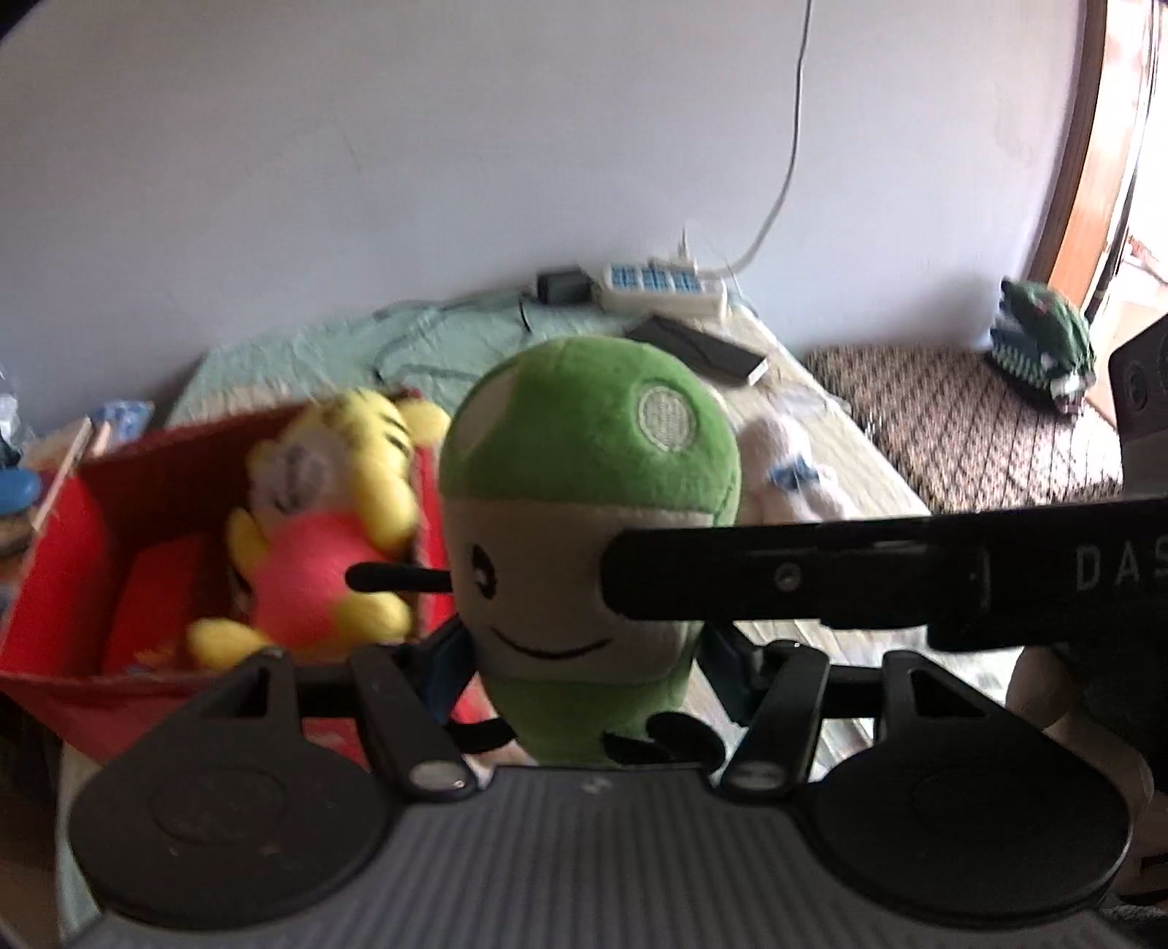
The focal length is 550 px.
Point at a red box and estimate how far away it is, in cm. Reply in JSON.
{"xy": [139, 515], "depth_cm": 30.6}
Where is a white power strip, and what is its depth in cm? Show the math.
Position in the image: (626, 287)
Endpoints: (597, 283), (726, 298)
Span in the image = sqrt((726 - 597)^2 + (298 - 283)^2) = 130 px
Actual span: about 16.8 cm
Distance from the camera = focal length * actual span / span in the image = 550 * 16.8 / 130 = 71.1 cm
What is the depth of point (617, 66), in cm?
53.6
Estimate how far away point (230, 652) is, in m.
0.198
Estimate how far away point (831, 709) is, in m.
0.087
